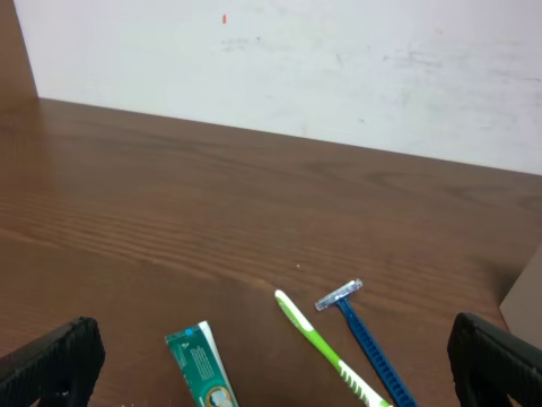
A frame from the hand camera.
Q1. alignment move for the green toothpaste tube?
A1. 5.3cm left; 13.5cm down

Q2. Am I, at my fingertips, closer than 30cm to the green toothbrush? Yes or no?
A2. Yes

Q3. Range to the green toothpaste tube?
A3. 26.4cm

